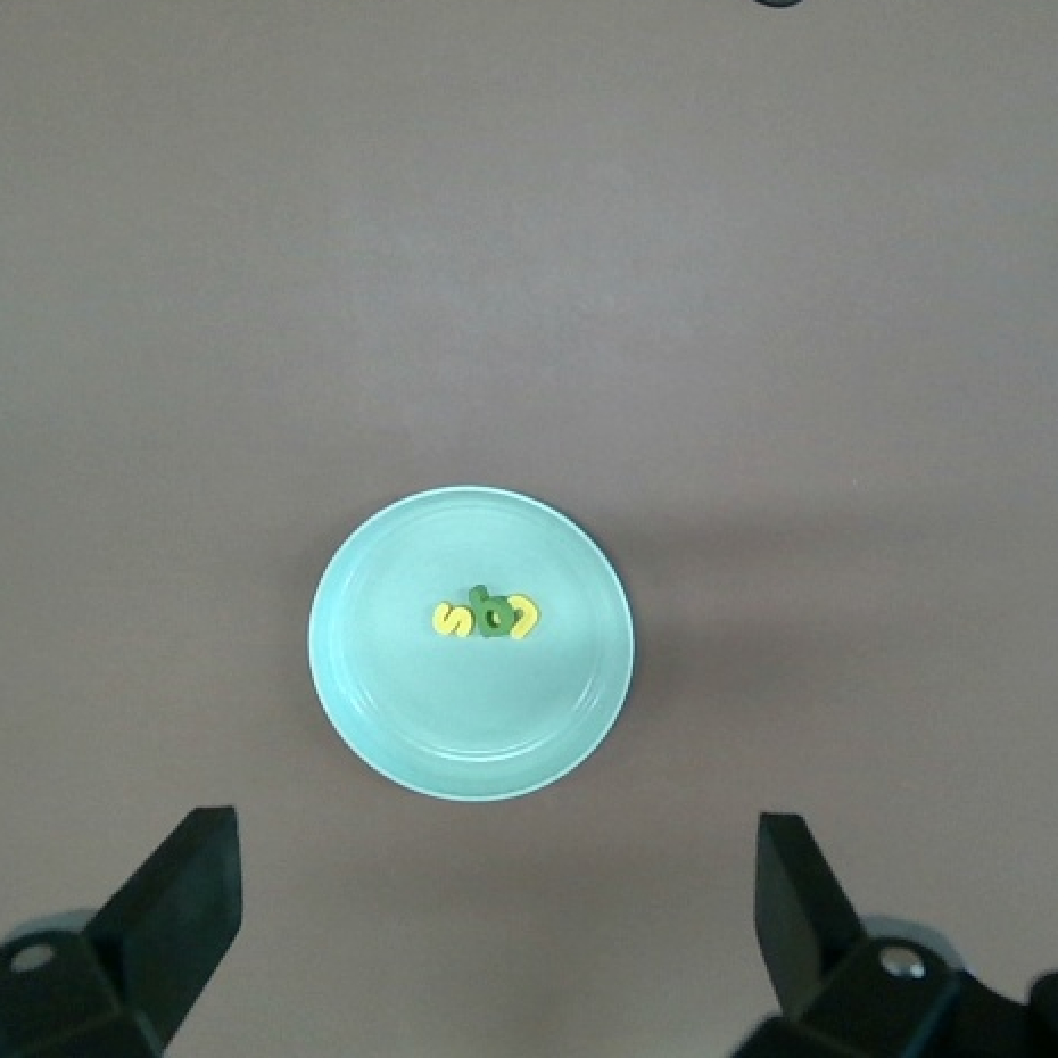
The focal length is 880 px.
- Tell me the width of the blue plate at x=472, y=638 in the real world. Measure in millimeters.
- roughly 198 millimeters
